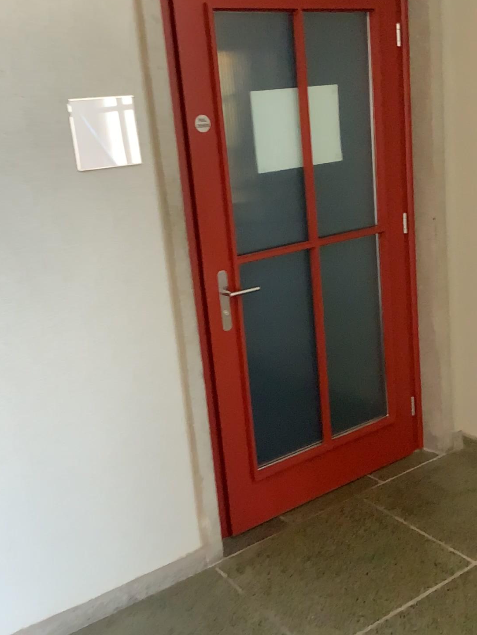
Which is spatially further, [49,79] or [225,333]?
[225,333]

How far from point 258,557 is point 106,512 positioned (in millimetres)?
631

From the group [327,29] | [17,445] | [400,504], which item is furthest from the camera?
[400,504]

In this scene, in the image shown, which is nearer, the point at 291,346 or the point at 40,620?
the point at 40,620

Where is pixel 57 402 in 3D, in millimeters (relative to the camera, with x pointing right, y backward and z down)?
(-580, -2275, 272)

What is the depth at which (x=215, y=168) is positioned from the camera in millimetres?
2492

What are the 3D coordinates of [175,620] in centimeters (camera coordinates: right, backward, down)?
(-21, -240, 101)

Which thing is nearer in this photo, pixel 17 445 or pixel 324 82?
pixel 17 445

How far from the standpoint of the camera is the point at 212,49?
2.41m

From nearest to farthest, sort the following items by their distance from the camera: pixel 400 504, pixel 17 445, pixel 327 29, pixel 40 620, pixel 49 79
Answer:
pixel 49 79 → pixel 17 445 → pixel 40 620 → pixel 327 29 → pixel 400 504

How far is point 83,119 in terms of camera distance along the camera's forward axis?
2148mm

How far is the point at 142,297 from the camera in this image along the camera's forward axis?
2376 mm

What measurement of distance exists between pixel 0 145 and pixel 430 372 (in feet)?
7.14

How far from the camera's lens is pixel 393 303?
3.15 meters

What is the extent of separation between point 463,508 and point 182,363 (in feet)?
4.28

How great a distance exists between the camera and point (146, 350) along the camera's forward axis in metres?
2.42

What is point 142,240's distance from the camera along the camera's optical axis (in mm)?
2335

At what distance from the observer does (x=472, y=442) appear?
3.34 m

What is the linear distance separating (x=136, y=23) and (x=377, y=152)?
3.98 ft

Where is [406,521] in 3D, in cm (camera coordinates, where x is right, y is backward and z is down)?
(66, -281, 80)

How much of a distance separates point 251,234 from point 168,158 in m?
0.50

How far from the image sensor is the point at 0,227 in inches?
81.8

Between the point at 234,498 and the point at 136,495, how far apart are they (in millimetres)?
465
